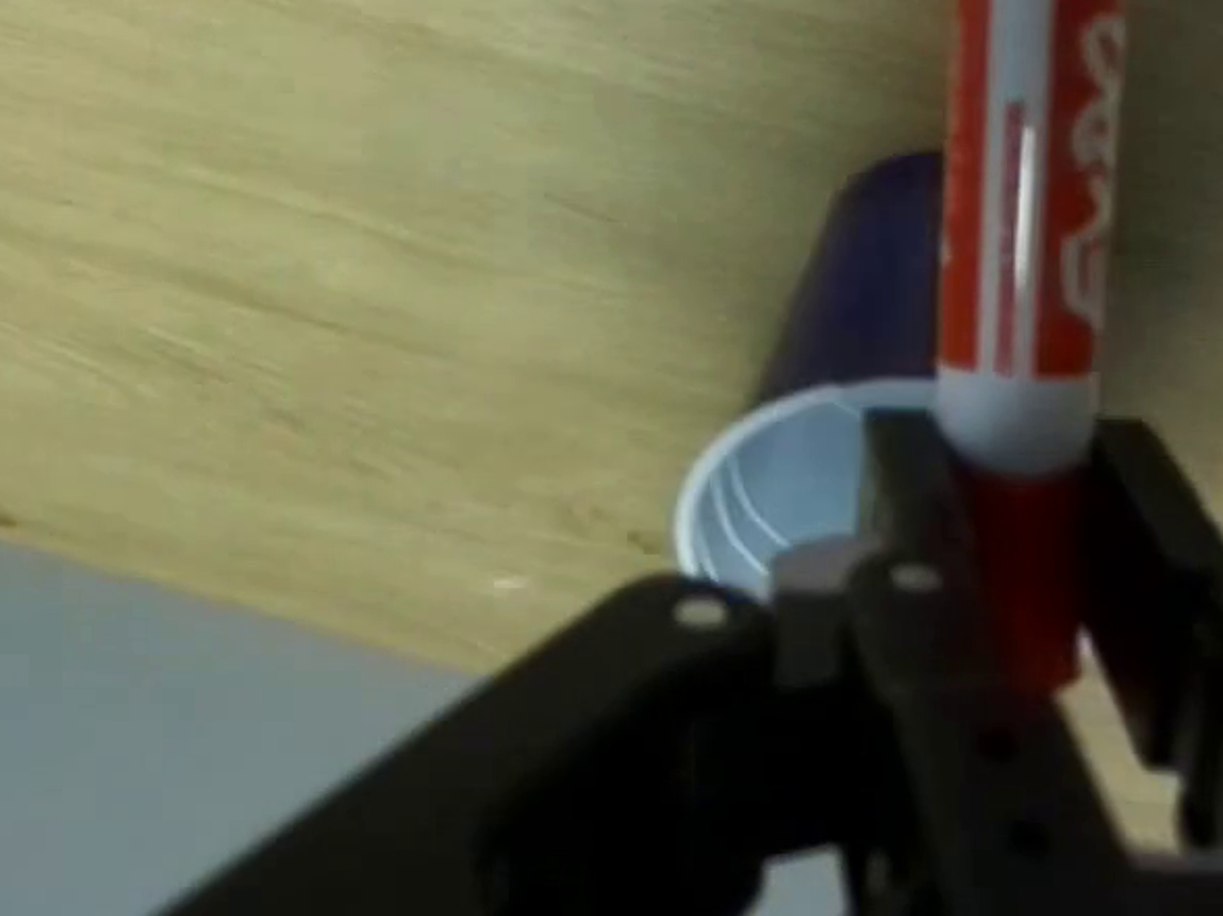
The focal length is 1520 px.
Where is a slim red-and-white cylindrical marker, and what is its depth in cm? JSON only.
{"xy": [1012, 208], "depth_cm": 14.9}
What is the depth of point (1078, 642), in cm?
16.6
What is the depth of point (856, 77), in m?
0.384
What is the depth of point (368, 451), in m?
0.506
